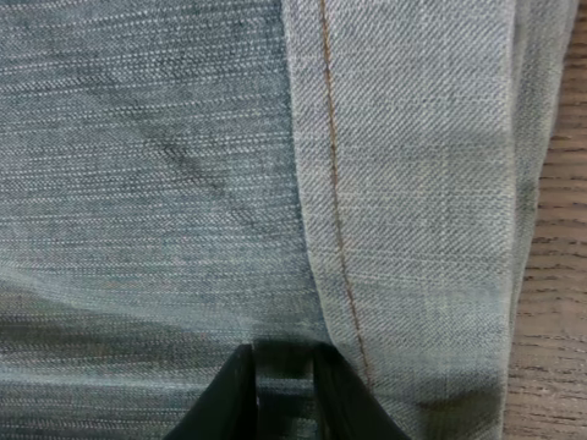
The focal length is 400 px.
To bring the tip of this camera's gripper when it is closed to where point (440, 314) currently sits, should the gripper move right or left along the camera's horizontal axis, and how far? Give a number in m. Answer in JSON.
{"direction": "right", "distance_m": 0.032}

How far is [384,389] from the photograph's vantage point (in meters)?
0.096

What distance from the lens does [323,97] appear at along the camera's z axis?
0.077 m

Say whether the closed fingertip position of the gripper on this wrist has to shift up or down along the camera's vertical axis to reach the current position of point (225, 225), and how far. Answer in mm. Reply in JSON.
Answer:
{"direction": "up", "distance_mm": 33}

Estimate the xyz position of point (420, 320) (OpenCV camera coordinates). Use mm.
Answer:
(28, 22, 88)

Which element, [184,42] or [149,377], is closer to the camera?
[184,42]

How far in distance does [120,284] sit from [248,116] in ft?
0.170

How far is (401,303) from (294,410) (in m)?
0.040

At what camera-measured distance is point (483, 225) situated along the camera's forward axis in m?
0.079

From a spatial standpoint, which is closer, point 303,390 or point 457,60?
point 457,60

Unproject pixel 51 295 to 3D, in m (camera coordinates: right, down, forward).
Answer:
(-0.062, 0.019, 0.101)

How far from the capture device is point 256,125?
0.081 meters

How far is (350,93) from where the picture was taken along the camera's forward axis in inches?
2.99

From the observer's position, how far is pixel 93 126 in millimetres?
86

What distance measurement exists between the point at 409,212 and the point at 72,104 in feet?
0.245

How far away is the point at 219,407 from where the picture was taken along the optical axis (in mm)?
63

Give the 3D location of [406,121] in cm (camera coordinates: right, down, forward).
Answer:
(2.2, -1.9, 7.6)

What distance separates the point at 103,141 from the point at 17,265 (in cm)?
4.2

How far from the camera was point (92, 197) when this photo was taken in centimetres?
9.1

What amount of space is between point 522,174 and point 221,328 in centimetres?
7.4

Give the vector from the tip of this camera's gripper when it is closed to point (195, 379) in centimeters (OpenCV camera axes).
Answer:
(-2.5, 0.7, 0.7)

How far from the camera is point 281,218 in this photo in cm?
8.6

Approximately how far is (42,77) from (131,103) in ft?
0.067

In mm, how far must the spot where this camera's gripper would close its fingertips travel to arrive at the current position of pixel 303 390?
9
